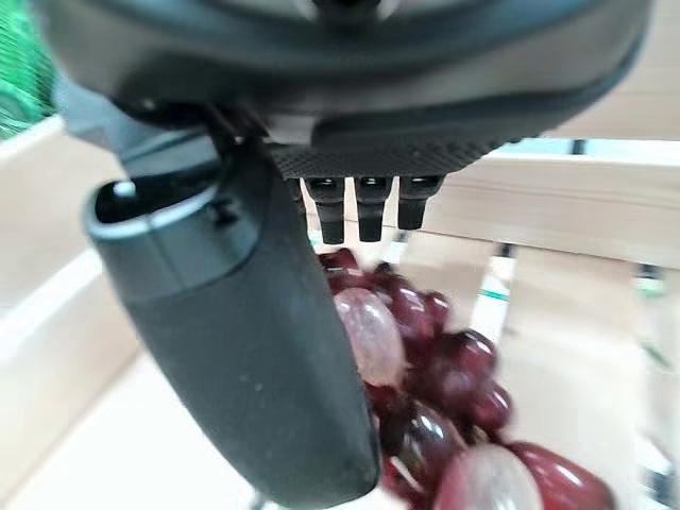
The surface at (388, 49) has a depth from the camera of 0.044m.
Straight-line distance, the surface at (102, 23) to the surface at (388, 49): 0.042m.
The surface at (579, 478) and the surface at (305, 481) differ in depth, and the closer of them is the surface at (305, 481).
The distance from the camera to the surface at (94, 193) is 0.057m.
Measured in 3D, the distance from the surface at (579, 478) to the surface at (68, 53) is 0.202m.
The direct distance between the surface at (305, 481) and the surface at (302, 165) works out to 0.083m.
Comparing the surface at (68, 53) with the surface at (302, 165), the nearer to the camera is the surface at (68, 53).
